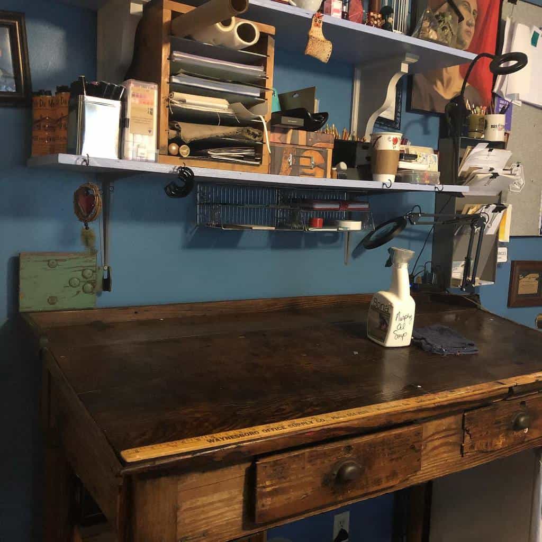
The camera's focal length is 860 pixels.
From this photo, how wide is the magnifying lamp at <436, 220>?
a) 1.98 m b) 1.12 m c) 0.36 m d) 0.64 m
c) 0.36 m

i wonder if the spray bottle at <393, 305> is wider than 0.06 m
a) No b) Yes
b) Yes

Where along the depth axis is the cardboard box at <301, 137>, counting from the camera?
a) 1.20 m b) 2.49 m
b) 2.49 m

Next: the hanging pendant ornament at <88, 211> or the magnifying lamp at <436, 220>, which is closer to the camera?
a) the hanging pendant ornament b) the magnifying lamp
a) the hanging pendant ornament

